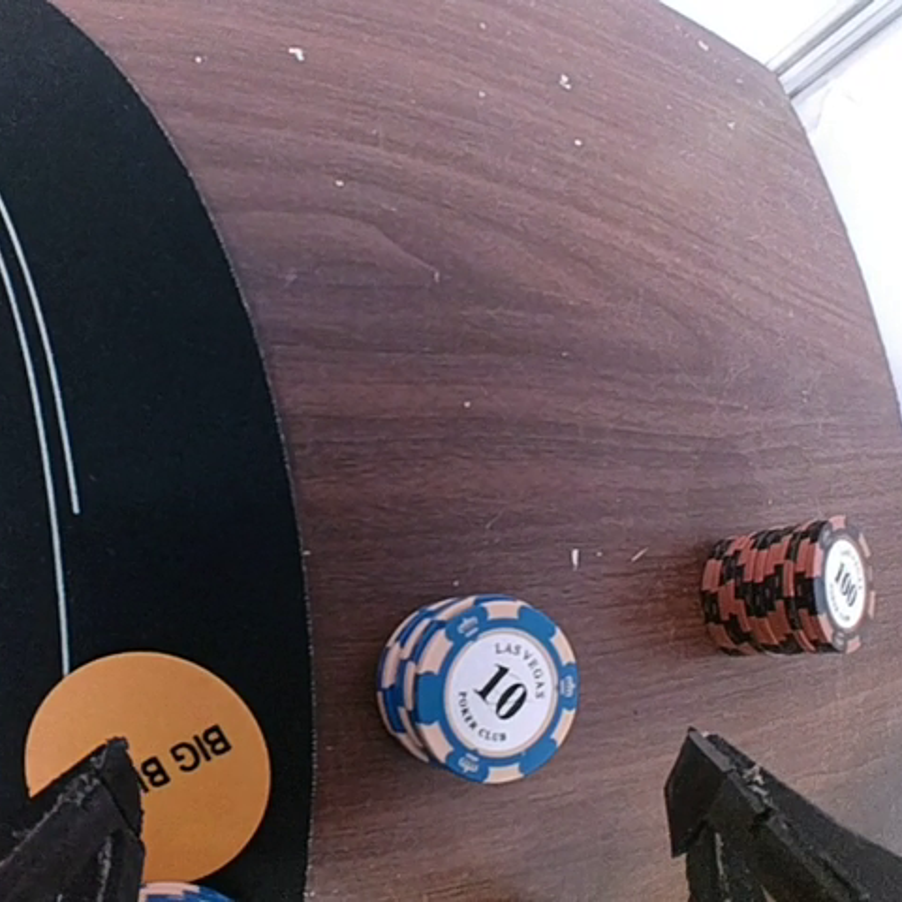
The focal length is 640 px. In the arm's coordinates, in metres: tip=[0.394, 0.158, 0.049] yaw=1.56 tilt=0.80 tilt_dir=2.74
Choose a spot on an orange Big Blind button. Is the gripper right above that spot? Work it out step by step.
Orange Big Blind button: pixel (198, 750)
Where the gripper would land: (345, 751)
Offset right in the picture ≈ -0.032 m
Offset up in the picture ≈ 0.002 m
Picture right, in the arm's axes = (cos(yaw), sin(yaw)) = (cos(1.56), sin(1.56)) = (0.011, 1.000)
Picture up, in the arm's axes = (-sin(yaw), cos(yaw)) = (-1.000, 0.011)
Move = offset right × picture right + offset up × picture up = -0.032 × (0.011, 1.000) + 0.002 × (-1.000, 0.011) = (-0.002, -0.032) m
Target = tip + move = (0.394, 0.158) + (-0.002, -0.032) = (0.392, 0.126) m
Length of the move = √((-0.002)² + (-0.032)²) = 0.032 m
Lined up (within 0.02 m)? 0.032 ≥ 0.02, so no
